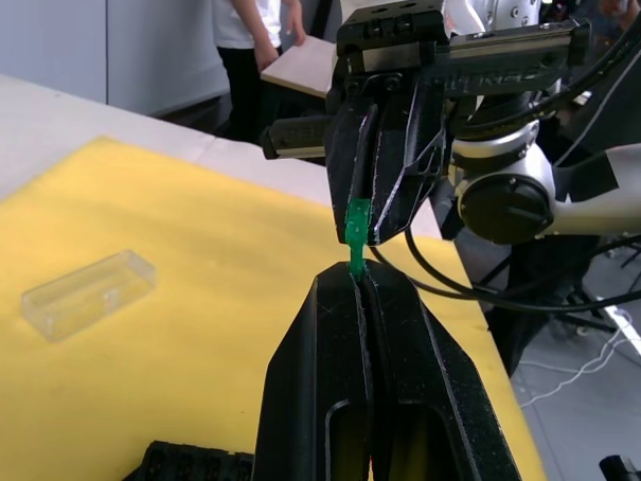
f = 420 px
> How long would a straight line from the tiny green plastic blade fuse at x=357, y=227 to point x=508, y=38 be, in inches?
3.3 inches.
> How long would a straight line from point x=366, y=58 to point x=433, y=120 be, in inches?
1.5 inches.
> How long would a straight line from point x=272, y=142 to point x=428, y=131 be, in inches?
4.1 inches.
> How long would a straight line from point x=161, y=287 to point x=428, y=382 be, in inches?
13.7 inches.
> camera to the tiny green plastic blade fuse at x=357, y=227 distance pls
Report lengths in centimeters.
9.2 centimeters.
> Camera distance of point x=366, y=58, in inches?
5.6 inches.
